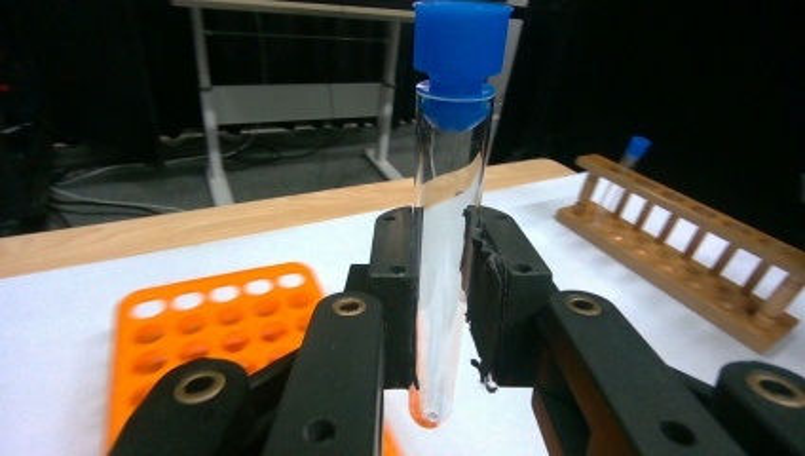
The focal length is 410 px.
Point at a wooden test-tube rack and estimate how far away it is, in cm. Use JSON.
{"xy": [750, 316], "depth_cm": 38.0}
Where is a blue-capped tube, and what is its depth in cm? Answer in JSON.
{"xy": [460, 27], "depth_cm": 5.7}
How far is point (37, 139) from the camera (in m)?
1.46
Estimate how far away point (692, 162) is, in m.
1.00
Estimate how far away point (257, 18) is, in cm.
166.7
